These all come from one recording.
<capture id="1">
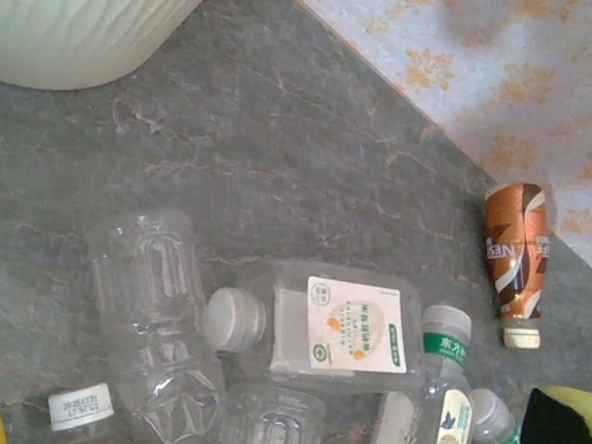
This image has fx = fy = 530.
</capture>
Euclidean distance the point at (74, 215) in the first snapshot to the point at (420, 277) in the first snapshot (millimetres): 318
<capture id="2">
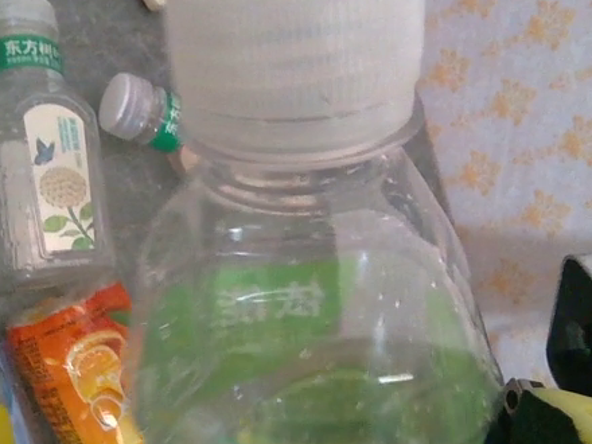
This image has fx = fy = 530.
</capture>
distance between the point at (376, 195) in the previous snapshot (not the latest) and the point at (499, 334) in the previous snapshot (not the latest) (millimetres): 201
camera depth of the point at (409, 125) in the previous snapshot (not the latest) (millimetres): 563
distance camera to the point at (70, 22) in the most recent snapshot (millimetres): 349
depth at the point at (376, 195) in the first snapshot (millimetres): 499
